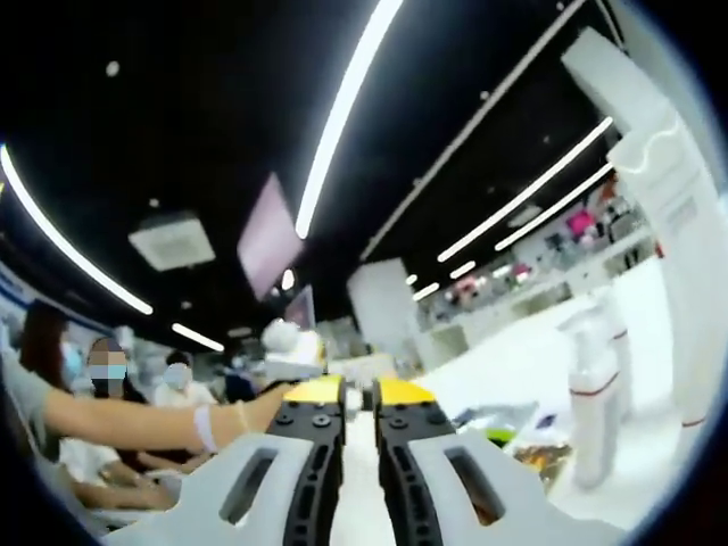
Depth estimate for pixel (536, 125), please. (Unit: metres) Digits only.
2.203

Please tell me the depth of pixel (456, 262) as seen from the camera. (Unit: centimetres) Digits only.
492.7

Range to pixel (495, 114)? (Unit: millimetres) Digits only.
2056

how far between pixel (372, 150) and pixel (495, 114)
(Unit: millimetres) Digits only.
1578

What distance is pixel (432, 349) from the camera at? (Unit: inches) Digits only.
124.7

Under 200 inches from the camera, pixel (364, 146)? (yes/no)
yes

